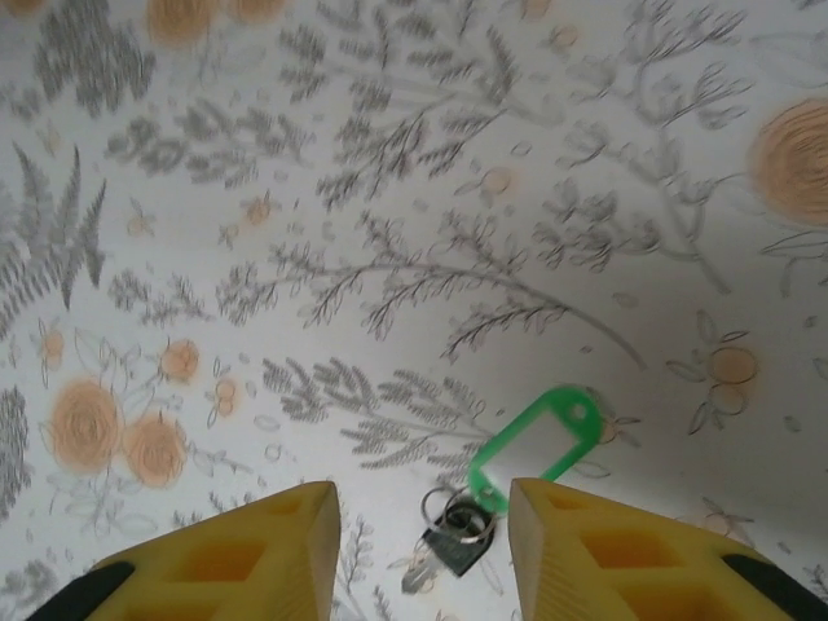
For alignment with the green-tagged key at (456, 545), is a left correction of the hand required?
nope
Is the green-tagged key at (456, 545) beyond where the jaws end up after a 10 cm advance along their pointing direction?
nope
